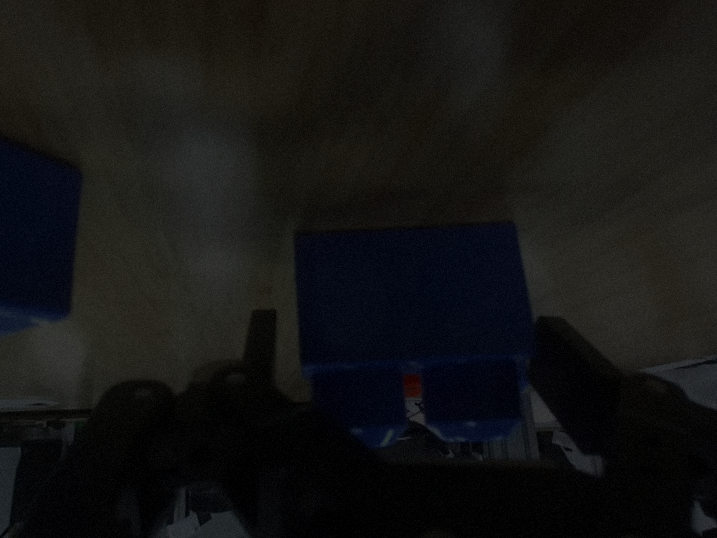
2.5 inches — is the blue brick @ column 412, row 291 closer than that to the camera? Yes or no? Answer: no
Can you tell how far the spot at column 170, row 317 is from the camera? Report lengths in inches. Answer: 8.7 inches
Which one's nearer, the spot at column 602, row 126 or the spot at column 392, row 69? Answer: the spot at column 392, row 69
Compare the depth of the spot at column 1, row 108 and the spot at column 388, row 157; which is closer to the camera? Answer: the spot at column 1, row 108
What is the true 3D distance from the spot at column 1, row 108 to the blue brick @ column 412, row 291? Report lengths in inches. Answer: 3.9 inches
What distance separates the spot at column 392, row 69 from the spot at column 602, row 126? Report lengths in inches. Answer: 1.8 inches
